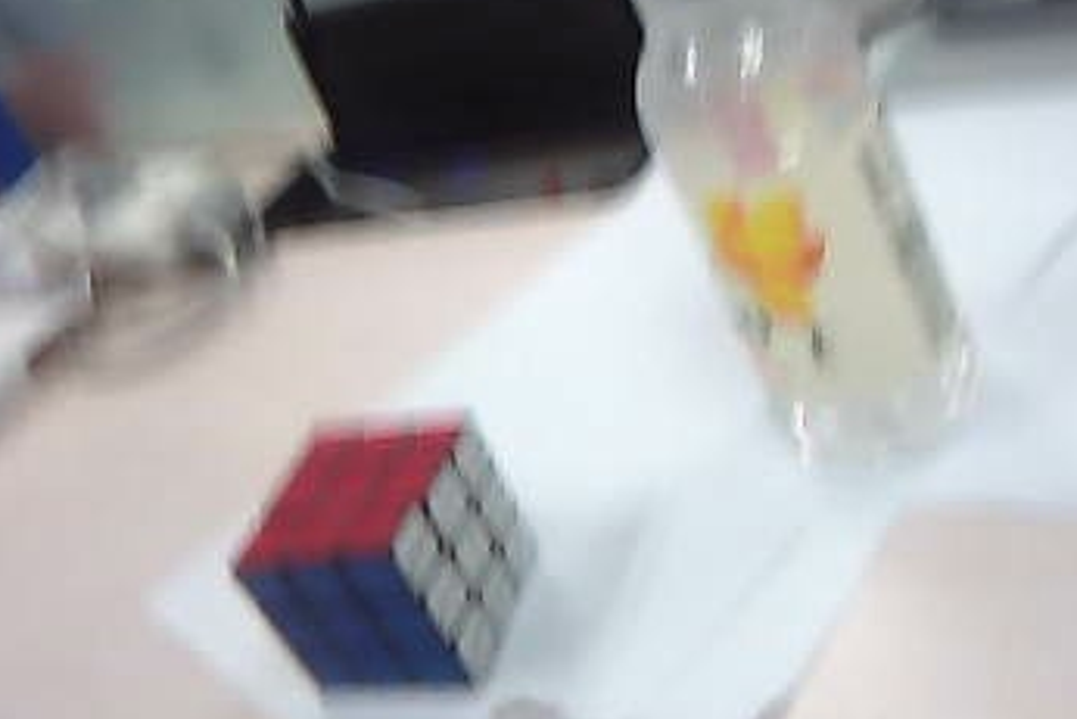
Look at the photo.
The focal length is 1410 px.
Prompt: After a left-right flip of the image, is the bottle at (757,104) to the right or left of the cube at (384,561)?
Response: Left.

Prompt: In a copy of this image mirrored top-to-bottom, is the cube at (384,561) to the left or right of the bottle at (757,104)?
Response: Left.

